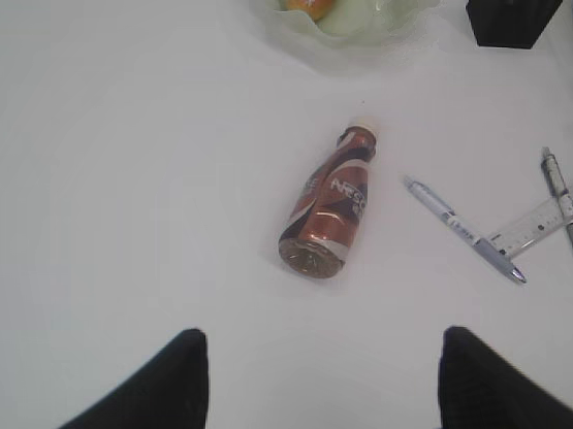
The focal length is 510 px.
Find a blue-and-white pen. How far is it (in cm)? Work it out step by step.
Pixel: (419, 190)
Endpoints: (405, 177), (523, 283)
Span in pixels = √((523 - 405)² + (283 - 177)²) = 159 px
Physical span ≈ 14.9 cm
Depth = focal length × physical span / span in pixels = 510 × 14.9 / 159 = 47.8 cm
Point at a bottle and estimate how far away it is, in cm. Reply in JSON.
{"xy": [316, 241], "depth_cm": 39.8}
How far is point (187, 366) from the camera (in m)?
0.10
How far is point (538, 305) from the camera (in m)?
0.47
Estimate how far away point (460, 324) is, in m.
0.45
